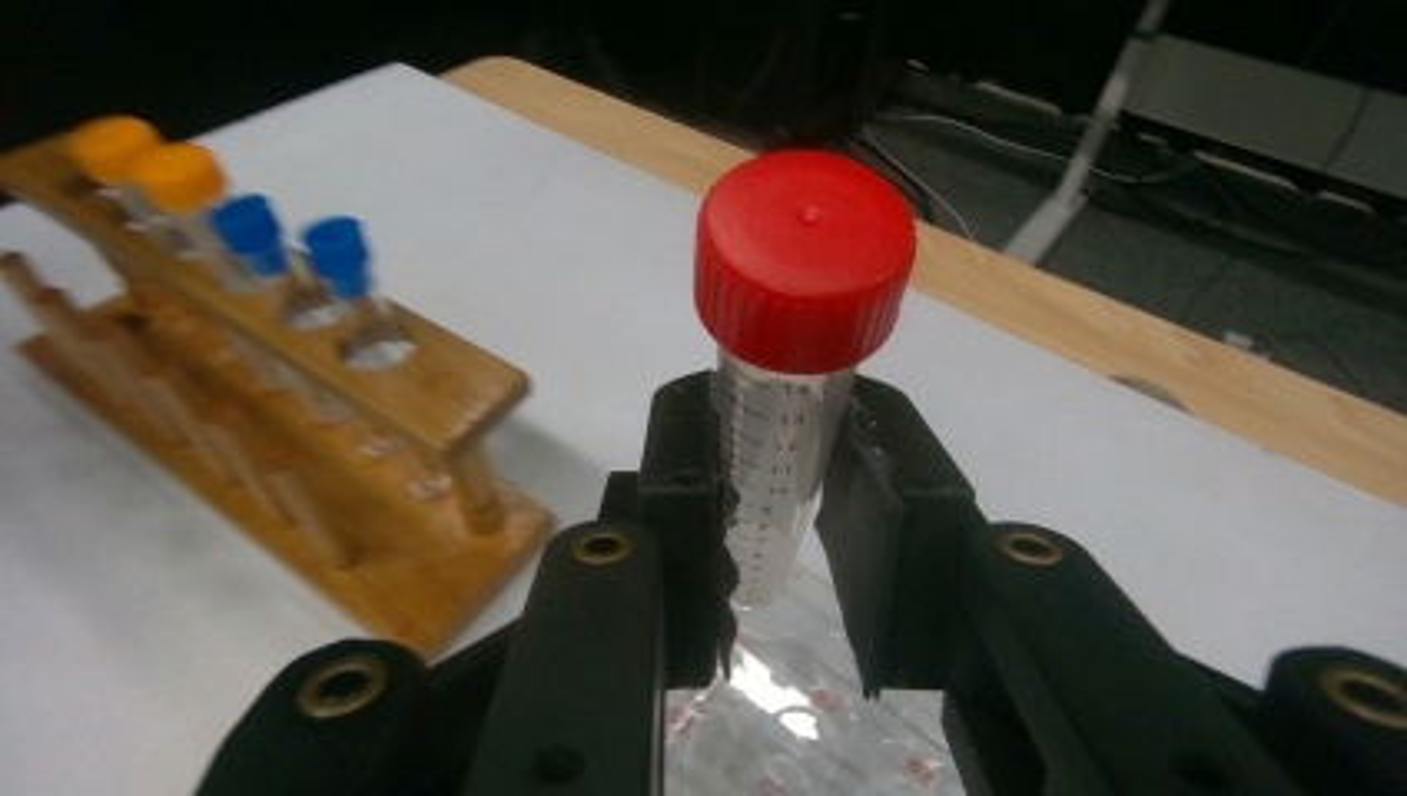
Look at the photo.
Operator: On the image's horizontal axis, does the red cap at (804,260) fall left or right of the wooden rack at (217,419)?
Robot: Right
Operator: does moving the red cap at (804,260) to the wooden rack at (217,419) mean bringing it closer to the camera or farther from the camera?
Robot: Farther
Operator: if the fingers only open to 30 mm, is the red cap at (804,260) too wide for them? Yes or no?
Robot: No
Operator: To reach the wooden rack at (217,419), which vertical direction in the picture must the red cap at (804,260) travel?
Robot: Down
